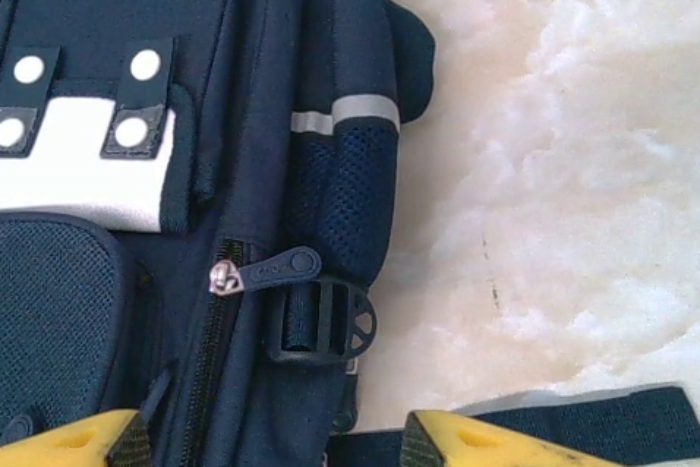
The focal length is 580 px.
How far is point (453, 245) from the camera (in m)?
0.27
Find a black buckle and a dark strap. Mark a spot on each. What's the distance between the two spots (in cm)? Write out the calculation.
Black buckle: at (324, 318), depth ≈ 20.4 cm
Dark strap: at (624, 426), depth ≈ 21.2 cm
Difference across the image ≈ 12.0 cm
Depth difference = 21.2 - 20.4 = 0.8 cm
Total distance = √(difference across the image² + depth difference²) = √(12.0² + 0.8²) = 12.0 cm
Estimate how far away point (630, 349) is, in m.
0.22
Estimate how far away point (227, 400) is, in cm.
19.5
